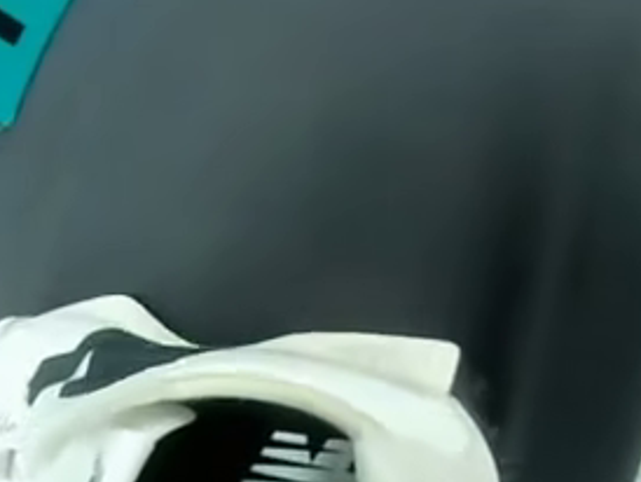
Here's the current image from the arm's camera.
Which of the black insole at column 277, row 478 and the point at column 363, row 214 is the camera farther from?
The point at column 363, row 214, I'd say.
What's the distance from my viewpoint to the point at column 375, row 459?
Maybe 9.1 centimeters.
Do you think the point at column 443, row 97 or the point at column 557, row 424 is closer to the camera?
That would be the point at column 557, row 424.
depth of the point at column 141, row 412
Depth: 11.5 centimeters.
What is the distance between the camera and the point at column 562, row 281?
About 18.3 centimeters from the camera.
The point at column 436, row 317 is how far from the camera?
Approximately 19.4 centimeters.
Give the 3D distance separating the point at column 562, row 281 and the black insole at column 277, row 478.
~13.5 centimeters
